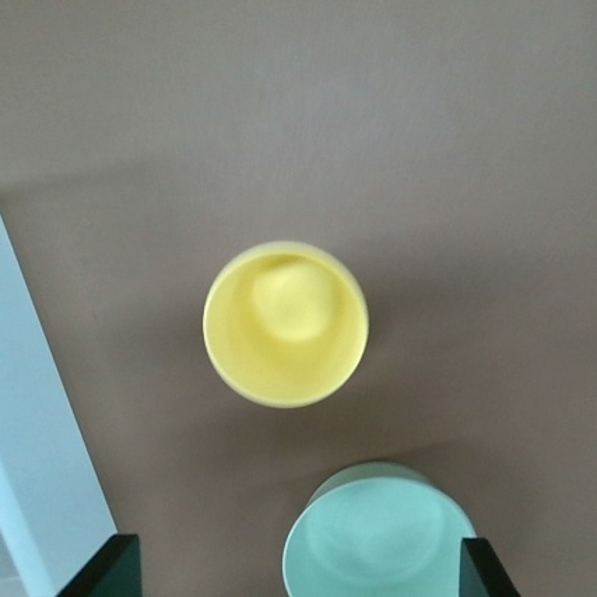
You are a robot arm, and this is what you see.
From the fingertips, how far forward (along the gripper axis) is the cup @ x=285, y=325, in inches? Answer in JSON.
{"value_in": 7.0}
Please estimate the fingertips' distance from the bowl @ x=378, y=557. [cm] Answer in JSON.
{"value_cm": 23.8}
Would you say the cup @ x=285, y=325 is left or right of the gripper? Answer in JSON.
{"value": "left"}
